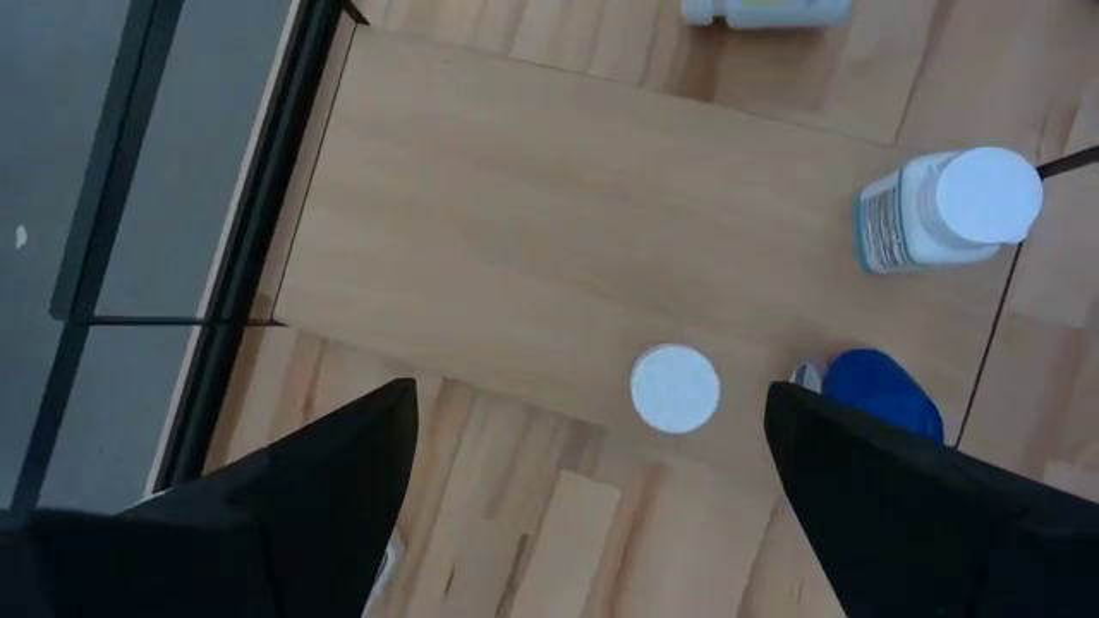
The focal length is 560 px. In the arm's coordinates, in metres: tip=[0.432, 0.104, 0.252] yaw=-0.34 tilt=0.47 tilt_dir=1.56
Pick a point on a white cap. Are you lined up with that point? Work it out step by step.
White cap: at (673, 380)
Spot straight below the gripper: (629, 385)
Error right in the image ≈ 0.019 m
Error up in the image ≈ 0.003 m
Image right, in the arm's axes = (cos(yaw), sin(yaw)) = (cos(-0.34), sin(-0.34)) = (0.943, -0.333)
Image up, in the arm's axes = (-sin(yaw), cos(yaw)) = (0.333, 0.943)
Move = error right × image right + error up × image up = 0.019 × (0.943, -0.333) + 0.003 × (0.333, 0.943) = (0.019, -0.003) m
Target = tip + move = (0.432, 0.104) + (0.019, -0.003) = (0.451, 0.101) m
Distance to move = √(0.019² + (-0.003)²) = 0.019 m
Lined up (within 0.02 m)? 0.019 < 0.02, so yes
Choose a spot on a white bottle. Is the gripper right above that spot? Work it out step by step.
White bottle: at (955, 205)
Spot straight below the gripper: (629, 385)
Error right in the image ≈ 0.131 m
Error up in the image ≈ 0.073 m
Image right, in the arm's axes = (cos(yaw), sin(yaw)) = (cos(-0.34), sin(-0.34)) = (0.943, -0.333)
Image up, in the arm's axes = (-sin(yaw), cos(yaw)) = (0.333, 0.943)
Move = error right × image right + error up × image up = 0.131 × (0.943, -0.333) + 0.073 × (0.333, 0.943) = (0.148, 0.025) m
Target = tip + move = (0.432, 0.104) + (0.148, 0.025) = (0.580, 0.129) m
Distance to move = √(0.148² + 0.025²) = 0.150 m
Lined up (within 0.02 m)? 0.150 ≥ 0.02, so no
